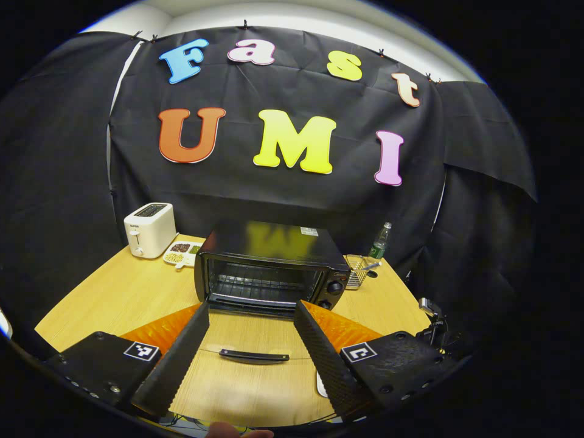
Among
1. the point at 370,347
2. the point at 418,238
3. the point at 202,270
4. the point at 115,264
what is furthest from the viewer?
the point at 418,238

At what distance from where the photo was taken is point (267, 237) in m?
0.449

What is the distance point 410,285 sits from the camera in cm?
95.4

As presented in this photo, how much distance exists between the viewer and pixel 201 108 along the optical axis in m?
0.611

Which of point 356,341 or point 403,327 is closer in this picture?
point 356,341

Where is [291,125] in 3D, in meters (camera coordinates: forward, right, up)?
(0.701, 0.014, 0.425)

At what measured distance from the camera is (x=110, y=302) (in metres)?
0.277

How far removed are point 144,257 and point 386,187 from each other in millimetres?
1016

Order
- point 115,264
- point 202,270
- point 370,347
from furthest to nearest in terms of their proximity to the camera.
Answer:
point 115,264, point 202,270, point 370,347

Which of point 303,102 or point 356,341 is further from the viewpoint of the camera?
point 303,102

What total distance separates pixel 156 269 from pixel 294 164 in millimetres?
665

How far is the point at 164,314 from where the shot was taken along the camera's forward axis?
1.066 ft

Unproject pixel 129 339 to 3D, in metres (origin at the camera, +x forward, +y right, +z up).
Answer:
(0.055, -0.082, -0.074)

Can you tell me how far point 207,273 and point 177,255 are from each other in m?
0.271

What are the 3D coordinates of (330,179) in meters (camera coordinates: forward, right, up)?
(0.783, 0.162, 0.186)

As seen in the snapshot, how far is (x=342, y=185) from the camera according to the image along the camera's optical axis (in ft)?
2.612

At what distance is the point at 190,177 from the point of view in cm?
69.7

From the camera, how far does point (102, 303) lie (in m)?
0.258

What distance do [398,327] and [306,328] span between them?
1.569ft

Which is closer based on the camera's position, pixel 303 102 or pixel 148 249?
pixel 148 249

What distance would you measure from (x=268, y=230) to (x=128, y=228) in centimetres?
43.3

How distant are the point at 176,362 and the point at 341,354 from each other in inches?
3.24

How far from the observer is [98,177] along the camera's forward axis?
1.623 feet
